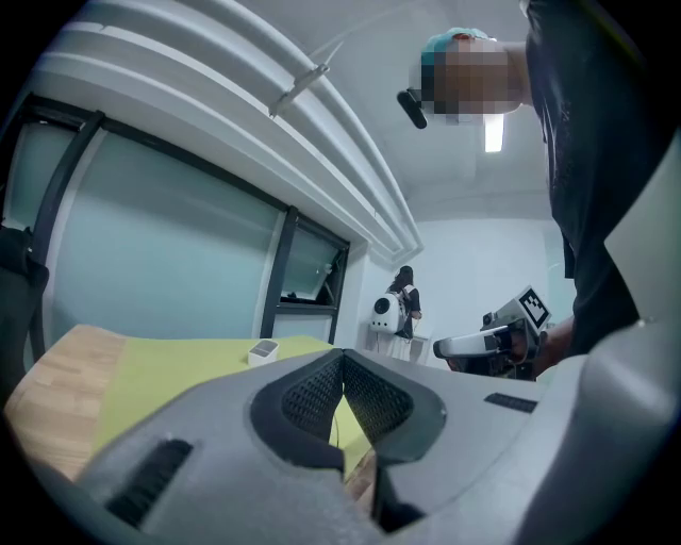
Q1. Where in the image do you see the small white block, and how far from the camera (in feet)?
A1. (262, 350), 2.0 feet

